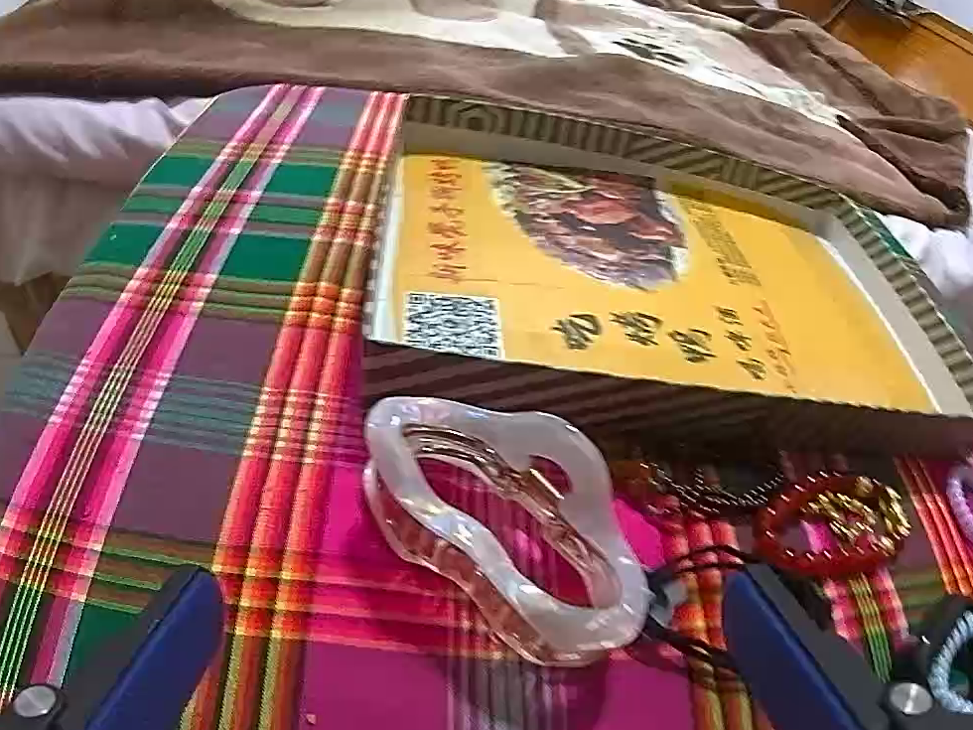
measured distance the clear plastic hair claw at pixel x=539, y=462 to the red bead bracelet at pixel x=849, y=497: 15.1 centimetres
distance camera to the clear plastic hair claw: 17.2 centimetres
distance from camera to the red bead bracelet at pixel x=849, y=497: 22.2 centimetres
